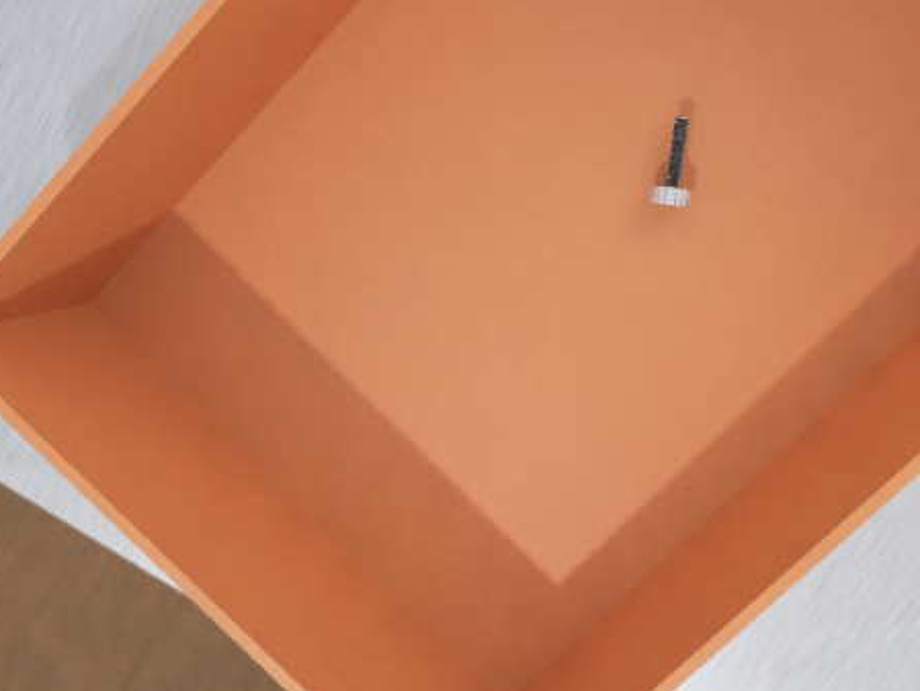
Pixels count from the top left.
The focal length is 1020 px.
The approach-axis offset between the TCP and the bolt is 218 millimeters.
The left-right offset of the bolt with respect to the end effector is 54 millimeters right.
The forward offset of the bin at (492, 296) from the gripper's fingertips along the gripper's pointing direction is 219 millimeters.
To reach the surface at (257, 226), the hand has to go left.
